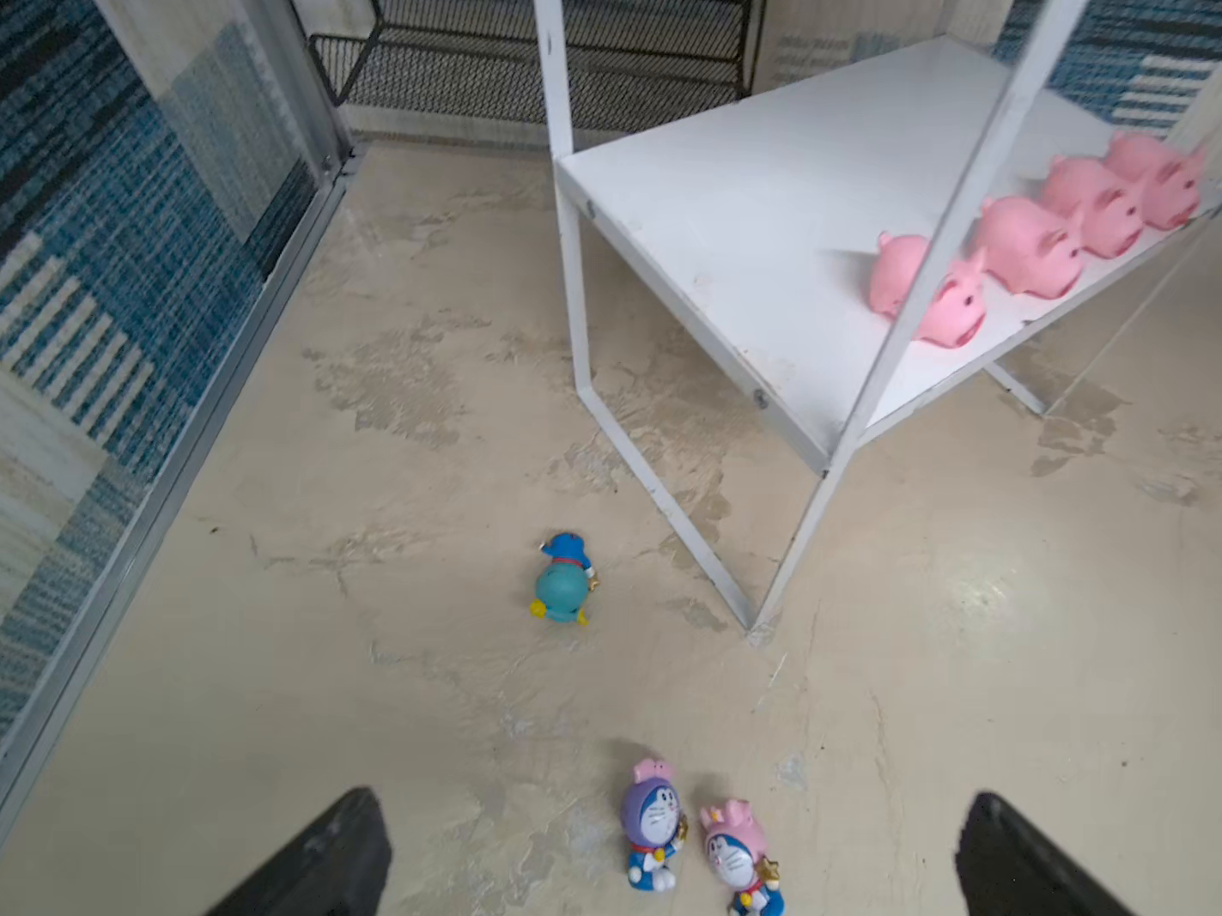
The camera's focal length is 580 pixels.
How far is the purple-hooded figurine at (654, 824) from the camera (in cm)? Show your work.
Physical span ~ 3.0 cm
Opposite edges: (623, 828), (686, 821)
Span in the image = sqrt((686 - 623)**2 + (828 - 821)**2) = 63 px
Distance from the camera = focal length * physical span / span in the image = 580 * 3.0 / 63 = 27.6 cm
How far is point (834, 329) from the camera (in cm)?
23.3
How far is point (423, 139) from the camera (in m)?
0.567
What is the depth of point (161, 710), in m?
0.301
